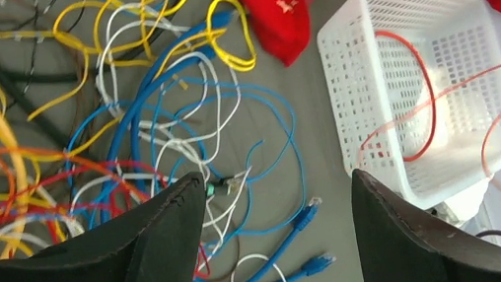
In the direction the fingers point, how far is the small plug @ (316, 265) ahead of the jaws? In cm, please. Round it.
7 cm
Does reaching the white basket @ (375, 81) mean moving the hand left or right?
right
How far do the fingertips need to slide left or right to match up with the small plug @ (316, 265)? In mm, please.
right by 43 mm
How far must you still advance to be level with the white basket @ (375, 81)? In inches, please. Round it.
8 in
